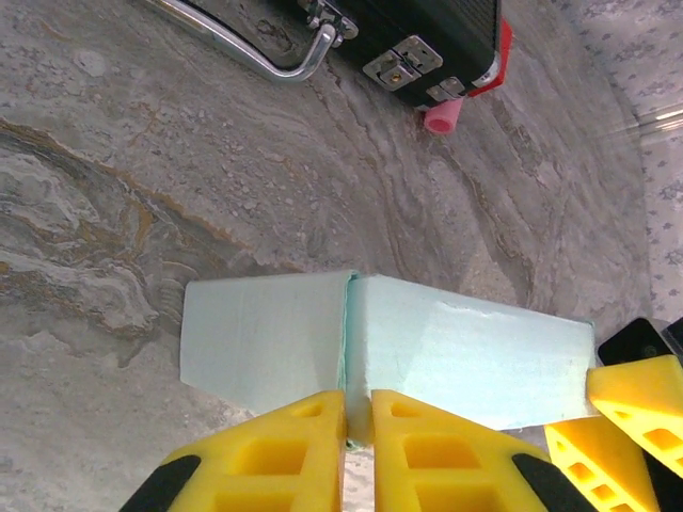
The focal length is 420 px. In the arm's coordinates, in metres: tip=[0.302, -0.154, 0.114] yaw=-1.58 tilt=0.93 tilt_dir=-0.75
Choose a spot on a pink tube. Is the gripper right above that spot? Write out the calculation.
Pink tube: pixel (442, 117)
Where the gripper would land: (250, 392)
Error right in the picture ≈ 0.156 m
Error up in the picture ≈ 0.161 m
Picture right, in the arm's axes = (cos(yaw), sin(yaw)) = (cos(-1.58), sin(-1.58)) = (-0.009, -1.000)
Picture up, in the arm's axes = (-sin(yaw), cos(yaw)) = (1.000, -0.009)
Move = error right × picture right + error up × picture up = 0.156 × (-0.009, -1.000) + 0.161 × (1.000, -0.009) = (0.160, -0.157) m
Target = tip + move = (0.302, -0.154) + (0.160, -0.157) = (0.462, -0.311) m
Length of the move = √(0.160² + (-0.157)²) = 0.224 m
Lined up (within 0.02 m)? 0.224 ≥ 0.02, so no
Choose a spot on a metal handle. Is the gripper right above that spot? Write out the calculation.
Metal handle: pixel (242, 53)
Where the gripper would land: (250, 392)
Error right in the picture ≈ 0.014 m
Error up in the picture ≈ 0.147 m
Picture right, in the arm's axes = (cos(yaw), sin(yaw)) = (cos(-1.58), sin(-1.58)) = (-0.009, -1.000)
Picture up, in the arm's axes = (-sin(yaw), cos(yaw)) = (1.000, -0.009)
Move = error right × picture right + error up × picture up = 0.014 × (-0.009, -1.000) + 0.147 × (1.000, -0.009) = (0.147, -0.015) m
Target = tip + move = (0.302, -0.154) + (0.147, -0.015) = (0.449, -0.169) m
Length of the move = √(0.147² + (-0.015)²) = 0.148 m
Lined up (within 0.02 m)? 0.148 ≥ 0.02, so no
